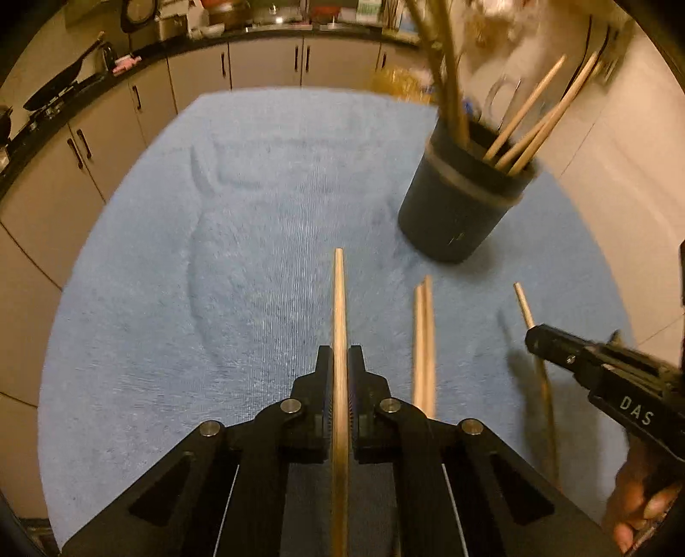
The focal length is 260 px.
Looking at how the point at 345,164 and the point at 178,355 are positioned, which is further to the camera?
the point at 345,164

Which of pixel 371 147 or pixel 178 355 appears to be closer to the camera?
pixel 178 355

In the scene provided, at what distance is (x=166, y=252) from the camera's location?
0.580 feet

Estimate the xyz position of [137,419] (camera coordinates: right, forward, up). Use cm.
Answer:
(-12.8, 11.3, -8.4)

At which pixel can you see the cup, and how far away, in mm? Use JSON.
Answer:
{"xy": [463, 206], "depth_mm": 144}

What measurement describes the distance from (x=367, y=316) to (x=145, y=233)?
0.663ft

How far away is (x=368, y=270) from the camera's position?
191mm

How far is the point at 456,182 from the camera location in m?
0.135

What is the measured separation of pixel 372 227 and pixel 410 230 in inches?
1.36

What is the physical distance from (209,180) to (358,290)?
183 millimetres

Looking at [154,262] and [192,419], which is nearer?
[192,419]

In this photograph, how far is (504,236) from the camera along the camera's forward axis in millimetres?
236

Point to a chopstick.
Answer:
(339, 300)

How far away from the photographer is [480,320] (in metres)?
0.181

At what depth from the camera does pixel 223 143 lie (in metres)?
0.260

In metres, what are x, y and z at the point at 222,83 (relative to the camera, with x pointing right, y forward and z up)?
(-0.606, 0.954, 1.040)

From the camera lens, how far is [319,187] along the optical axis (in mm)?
231

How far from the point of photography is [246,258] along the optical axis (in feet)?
0.601

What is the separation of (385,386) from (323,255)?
4.81 inches
